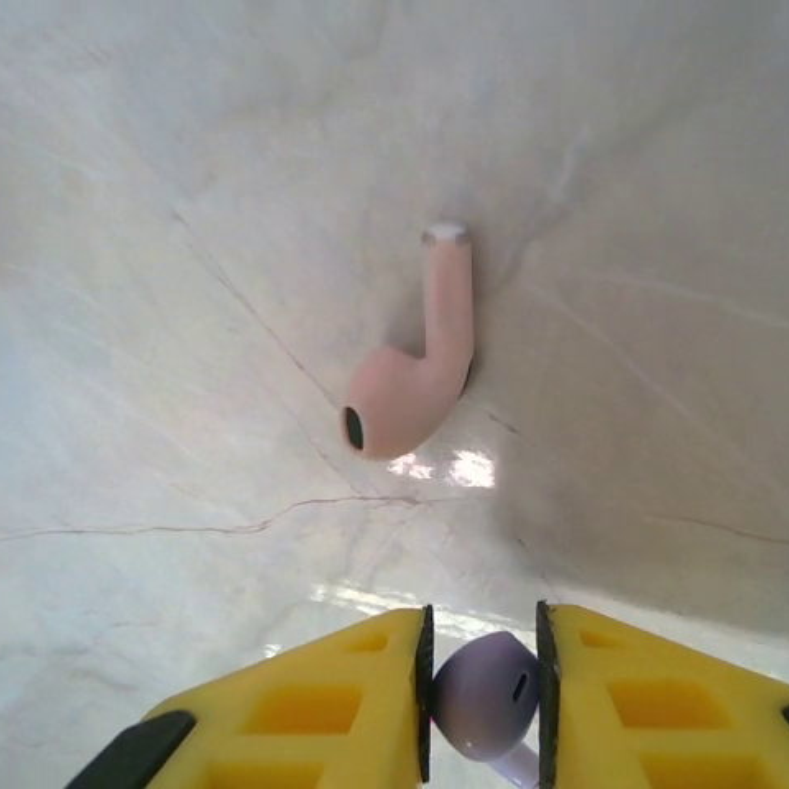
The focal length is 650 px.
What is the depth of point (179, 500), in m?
0.130
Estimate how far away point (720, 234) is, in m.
0.072
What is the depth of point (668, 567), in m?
0.093
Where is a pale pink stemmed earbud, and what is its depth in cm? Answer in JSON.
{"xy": [410, 382], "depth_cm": 8.5}
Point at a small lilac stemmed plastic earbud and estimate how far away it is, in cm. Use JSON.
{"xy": [485, 694], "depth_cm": 8.3}
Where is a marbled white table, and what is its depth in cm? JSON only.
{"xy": [745, 247], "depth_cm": 7.1}
